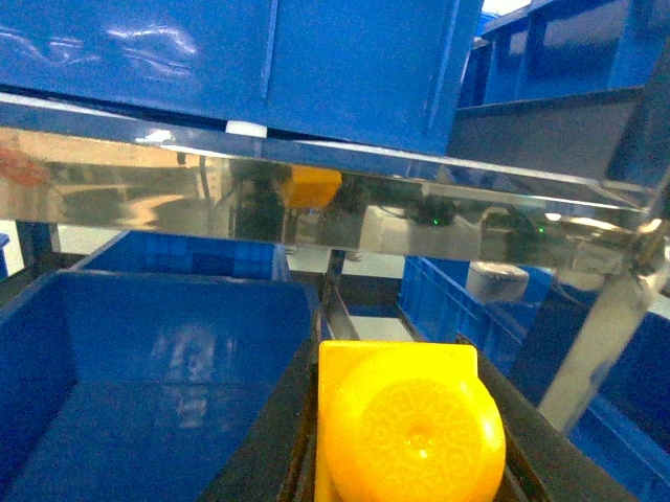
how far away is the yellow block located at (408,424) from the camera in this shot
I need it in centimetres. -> 6.5 cm
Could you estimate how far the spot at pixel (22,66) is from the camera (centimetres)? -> 22.0 cm
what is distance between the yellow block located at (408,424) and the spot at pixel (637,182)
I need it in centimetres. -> 23.8 cm
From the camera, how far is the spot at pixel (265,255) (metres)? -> 1.026 m
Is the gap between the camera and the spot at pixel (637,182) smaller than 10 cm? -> No
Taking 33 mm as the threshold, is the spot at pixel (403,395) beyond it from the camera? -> Yes
